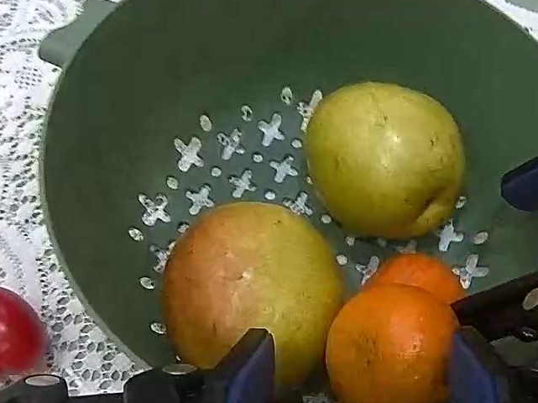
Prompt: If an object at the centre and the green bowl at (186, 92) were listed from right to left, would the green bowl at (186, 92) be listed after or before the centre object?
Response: after

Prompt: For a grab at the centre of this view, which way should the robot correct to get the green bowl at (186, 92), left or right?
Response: left

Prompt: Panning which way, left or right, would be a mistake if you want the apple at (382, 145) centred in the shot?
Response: left

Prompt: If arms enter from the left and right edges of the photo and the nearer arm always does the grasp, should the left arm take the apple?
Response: no

